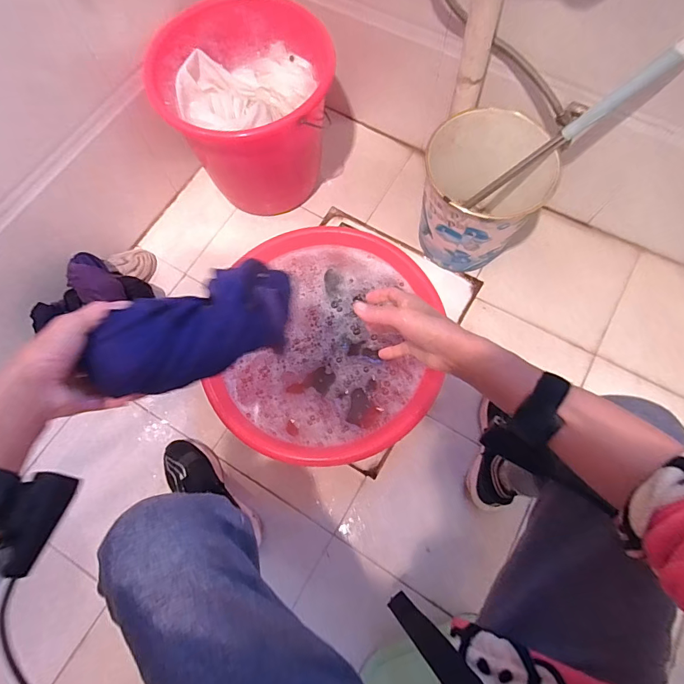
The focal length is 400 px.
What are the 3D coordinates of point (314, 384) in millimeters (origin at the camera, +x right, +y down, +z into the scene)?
(-54, 83, 795)

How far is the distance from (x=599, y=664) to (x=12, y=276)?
1040mm

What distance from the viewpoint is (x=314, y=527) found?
81.5 cm

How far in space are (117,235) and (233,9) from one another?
0.540m

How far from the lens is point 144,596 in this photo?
32.9cm

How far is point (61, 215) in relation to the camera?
811 mm

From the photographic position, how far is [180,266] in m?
1.004

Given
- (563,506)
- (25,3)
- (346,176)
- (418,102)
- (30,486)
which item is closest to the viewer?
(30,486)

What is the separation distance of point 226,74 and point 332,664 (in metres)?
1.016

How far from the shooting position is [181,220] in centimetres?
103.9

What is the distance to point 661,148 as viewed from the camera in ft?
2.556

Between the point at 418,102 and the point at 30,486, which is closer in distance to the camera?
the point at 30,486

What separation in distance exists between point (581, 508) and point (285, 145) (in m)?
0.831

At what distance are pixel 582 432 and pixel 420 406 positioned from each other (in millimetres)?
441

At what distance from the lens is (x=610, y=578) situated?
0.377 metres

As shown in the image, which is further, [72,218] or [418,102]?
[418,102]

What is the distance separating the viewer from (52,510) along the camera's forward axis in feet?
0.995

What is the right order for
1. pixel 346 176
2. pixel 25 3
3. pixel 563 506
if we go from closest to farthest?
pixel 563 506, pixel 25 3, pixel 346 176

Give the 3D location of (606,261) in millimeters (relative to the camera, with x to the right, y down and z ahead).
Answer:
(656, -199, 1000)

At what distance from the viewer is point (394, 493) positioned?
0.824 metres

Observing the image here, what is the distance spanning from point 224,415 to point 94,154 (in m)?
0.598

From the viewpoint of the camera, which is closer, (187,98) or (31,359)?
(31,359)

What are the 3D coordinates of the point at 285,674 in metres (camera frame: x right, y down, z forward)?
(-0.052, 0.307, 0.372)
